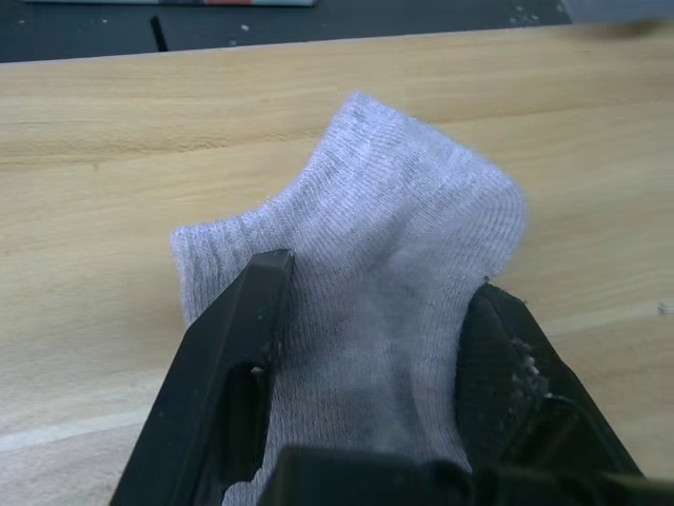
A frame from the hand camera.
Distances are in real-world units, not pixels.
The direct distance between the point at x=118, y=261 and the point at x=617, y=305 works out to 140 millimetres.
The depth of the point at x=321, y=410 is 94 millimetres.
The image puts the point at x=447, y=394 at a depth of 87 millimetres.
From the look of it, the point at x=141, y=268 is 112 millimetres from the camera.
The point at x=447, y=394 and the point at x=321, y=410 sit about 28 millimetres from each other.
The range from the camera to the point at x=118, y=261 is 114 millimetres.
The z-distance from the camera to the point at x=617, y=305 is 115 millimetres.
